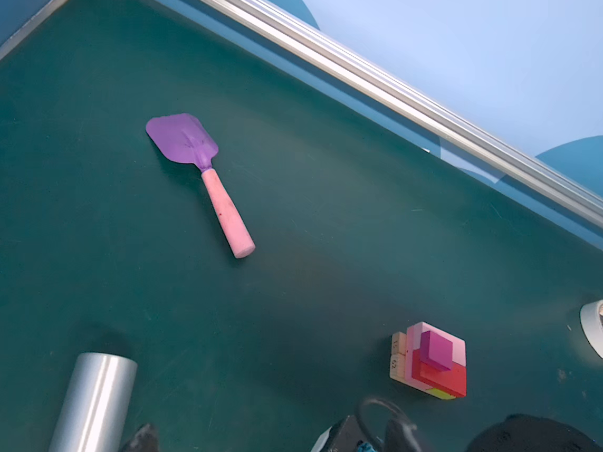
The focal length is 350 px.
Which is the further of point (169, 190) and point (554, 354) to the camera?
point (554, 354)

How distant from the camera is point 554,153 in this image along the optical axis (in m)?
0.614

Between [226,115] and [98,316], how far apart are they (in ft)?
0.930

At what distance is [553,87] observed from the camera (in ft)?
1.753

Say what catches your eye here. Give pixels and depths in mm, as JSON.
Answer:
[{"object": "silver bottle", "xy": [89, 429], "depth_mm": 239}, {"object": "tower", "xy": [429, 363], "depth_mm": 382}, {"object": "purple spatula", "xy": [187, 138], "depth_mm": 405}]

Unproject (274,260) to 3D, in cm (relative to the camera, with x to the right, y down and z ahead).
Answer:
(-3.3, 3.9, 41.1)

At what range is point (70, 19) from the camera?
1.408 ft

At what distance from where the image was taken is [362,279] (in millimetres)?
454

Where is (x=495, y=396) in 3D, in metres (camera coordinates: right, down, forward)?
(0.241, 0.200, 0.469)

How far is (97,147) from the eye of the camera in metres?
0.373

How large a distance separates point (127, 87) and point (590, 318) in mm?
753

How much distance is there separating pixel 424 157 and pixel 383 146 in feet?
0.282

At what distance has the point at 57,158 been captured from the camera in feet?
1.144

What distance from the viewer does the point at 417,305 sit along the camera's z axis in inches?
18.74

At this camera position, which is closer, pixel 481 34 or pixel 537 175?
pixel 481 34

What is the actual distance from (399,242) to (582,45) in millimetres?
329

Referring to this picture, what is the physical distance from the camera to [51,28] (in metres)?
0.412

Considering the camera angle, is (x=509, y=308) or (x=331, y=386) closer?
(x=331, y=386)
